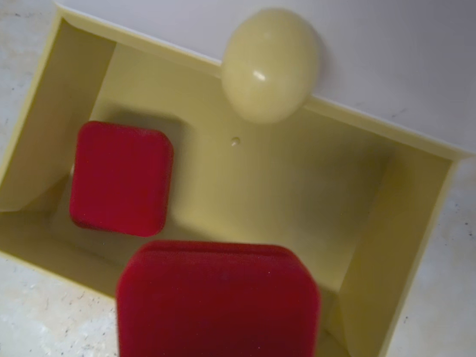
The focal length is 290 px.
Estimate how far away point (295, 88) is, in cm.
7.6
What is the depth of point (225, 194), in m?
0.184
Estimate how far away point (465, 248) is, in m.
0.189
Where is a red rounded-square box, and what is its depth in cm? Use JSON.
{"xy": [120, 191], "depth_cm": 16.5}
